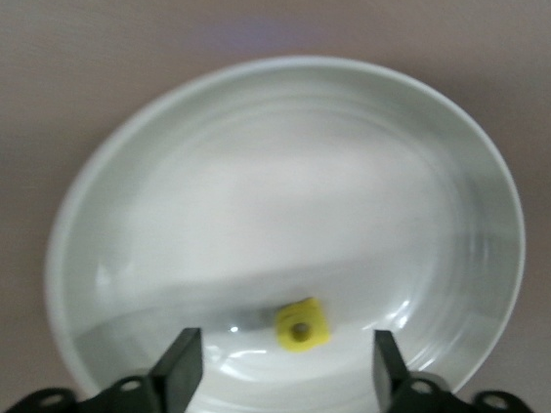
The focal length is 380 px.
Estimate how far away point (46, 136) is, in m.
0.14
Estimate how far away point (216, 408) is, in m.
0.19
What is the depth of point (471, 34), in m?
0.15
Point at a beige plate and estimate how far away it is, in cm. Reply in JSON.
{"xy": [127, 168], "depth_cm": 13.6}
